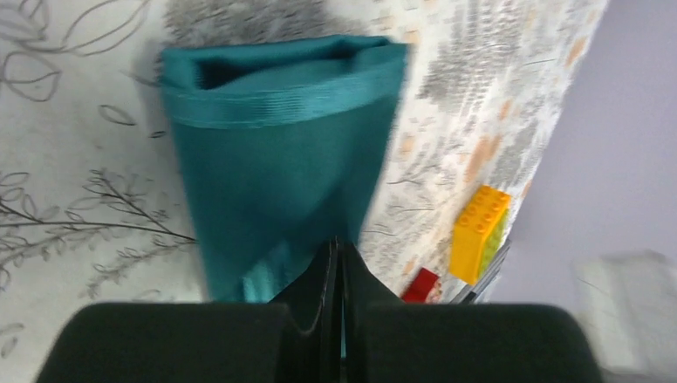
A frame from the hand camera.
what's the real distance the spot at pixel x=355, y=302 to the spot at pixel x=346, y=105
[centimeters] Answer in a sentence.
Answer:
They're about 5 cm apart.
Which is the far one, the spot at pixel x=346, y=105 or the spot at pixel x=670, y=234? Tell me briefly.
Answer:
The spot at pixel x=670, y=234, I'd say.
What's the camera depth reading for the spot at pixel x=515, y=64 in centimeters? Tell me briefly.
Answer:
Close to 32 cm.
